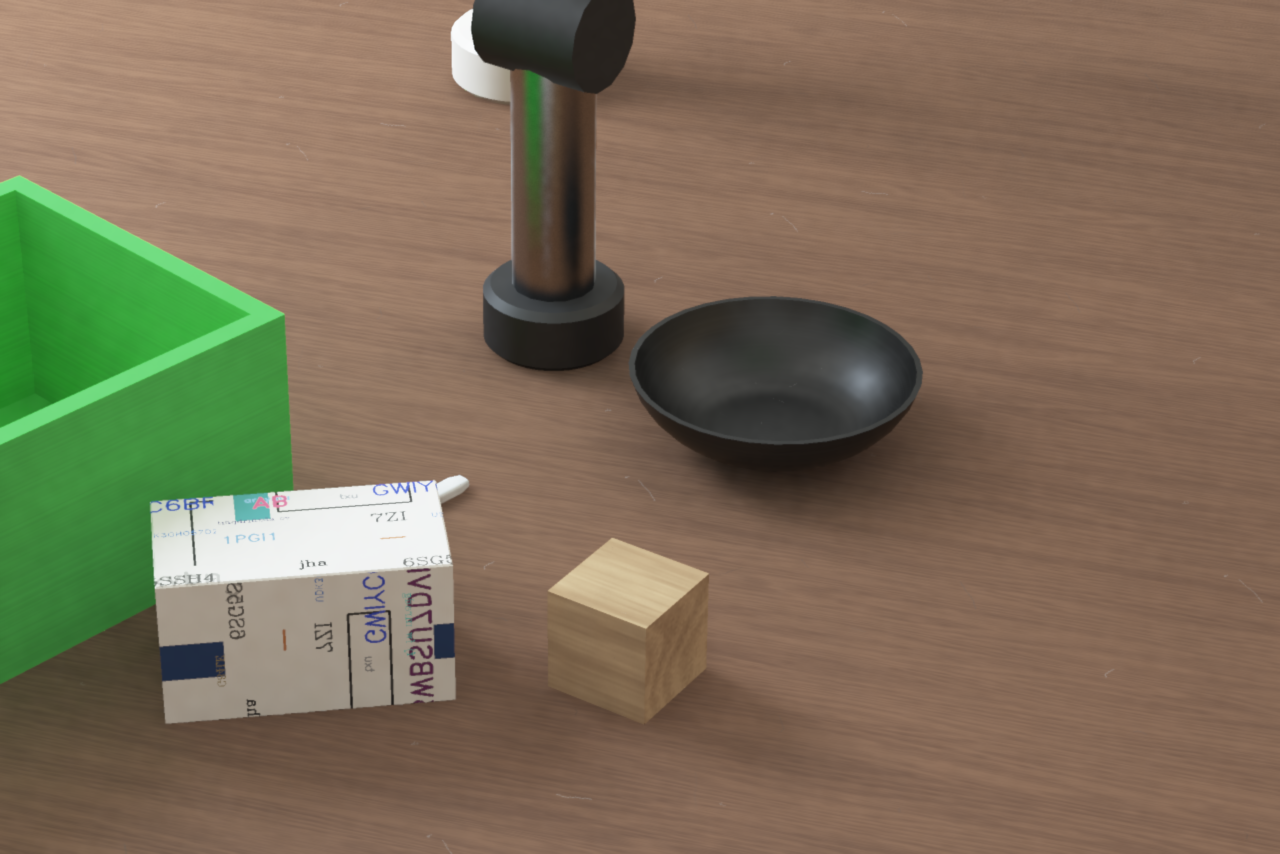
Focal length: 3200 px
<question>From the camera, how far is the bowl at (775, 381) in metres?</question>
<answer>1.66</answer>
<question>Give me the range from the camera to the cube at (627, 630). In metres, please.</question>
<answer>1.39</answer>
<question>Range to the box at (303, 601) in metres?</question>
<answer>1.39</answer>
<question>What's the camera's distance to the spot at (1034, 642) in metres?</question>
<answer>1.47</answer>
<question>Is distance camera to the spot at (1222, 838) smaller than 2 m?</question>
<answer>yes</answer>
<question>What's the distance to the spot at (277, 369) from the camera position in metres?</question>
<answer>1.49</answer>
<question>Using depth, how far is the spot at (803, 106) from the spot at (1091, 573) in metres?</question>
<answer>0.52</answer>
